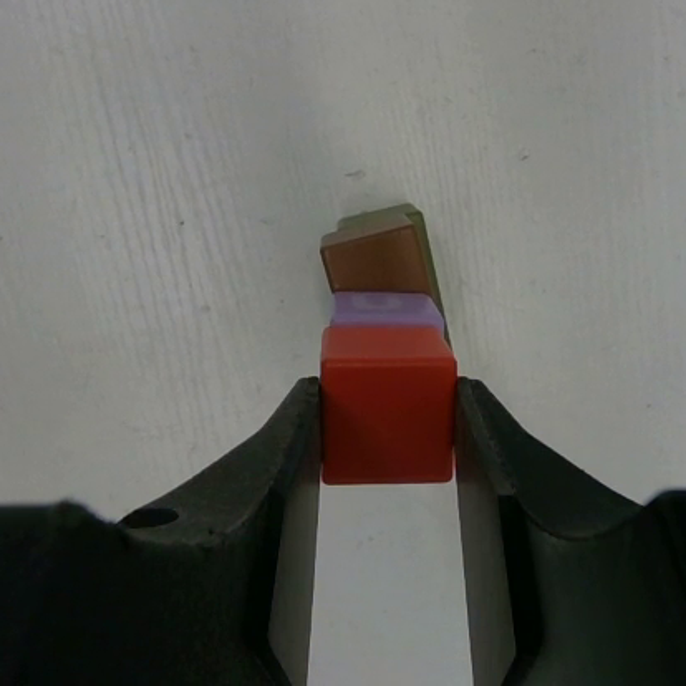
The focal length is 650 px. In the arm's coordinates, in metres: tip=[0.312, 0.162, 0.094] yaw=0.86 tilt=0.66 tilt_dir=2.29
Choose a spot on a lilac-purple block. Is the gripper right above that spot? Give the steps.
Lilac-purple block: pixel (357, 309)
Spot straight below the gripper: (395, 377)
Offset right in the image ≈ -0.006 m
Offset up in the image ≈ 0.009 m
Image right, in the arm's axes = (cos(yaw), sin(yaw)) = (cos(0.86), sin(0.86)) = (0.652, 0.758)
Image up, in the arm's axes = (-sin(yaw), cos(yaw)) = (-0.758, 0.652)
Move = offset right · image right + offset up · image up = -0.006 · (0.652, 0.758) + 0.009 · (-0.758, 0.652) = (-0.011, 0.001) m
Target = tip + move = (0.312, 0.162) + (-0.011, 0.001) = (0.301, 0.163) m
Distance to move = √((-0.011)² + 0.001²) = 0.011 m
Lined up (within 0.02 m)? 0.011 < 0.02, so yes
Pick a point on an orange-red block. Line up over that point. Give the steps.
Orange-red block: pixel (390, 378)
Spot straight below the gripper: (395, 377)
Offset right in the image ≈ -0.001 m
Offset up in the image ≈ 0.003 m
Image right, in the arm's axes = (cos(yaw), sin(yaw)) = (cos(0.86), sin(0.86)) = (0.652, 0.758)
Image up, in the arm's axes = (-sin(yaw), cos(yaw)) = (-0.758, 0.652)
Move = offset right · image right + offset up · image up = -0.001 · (0.652, 0.758) + 0.003 · (-0.758, 0.652) = (-0.003, 0.001) m
Target = tip + move = (0.312, 0.162) + (-0.003, 0.001) = (0.309, 0.163) m
Distance to move = √((-0.003)² + 0.001²) = 0.003 m
Already lined up (within 0.02 m)? 0.003 < 0.02, so yes
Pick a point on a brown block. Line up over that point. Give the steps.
Brown block: pixel (378, 256)
Spot straight below the gripper: (395, 377)
Offset right in the image ≈ 0.001 m
Offset up in the image ≈ 0.020 m
Image right, in the arm's axes = (cos(yaw), sin(yaw)) = (cos(0.86), sin(0.86)) = (0.652, 0.758)
Image up, in the arm's axes = (-sin(yaw), cos(yaw)) = (-0.758, 0.652)
Move = offset right · image right + offset up · image up = 0.001 · (0.652, 0.758) + 0.020 · (-0.758, 0.652) = (-0.015, 0.014) m
Target = tip + move = (0.312, 0.162) + (-0.015, 0.014) = (0.297, 0.176) m
Distance to move = √((-0.015)² + 0.014²) = 0.021 m
Already lined up (within 0.02 m)? 0.021 ≥ 0.02, so no
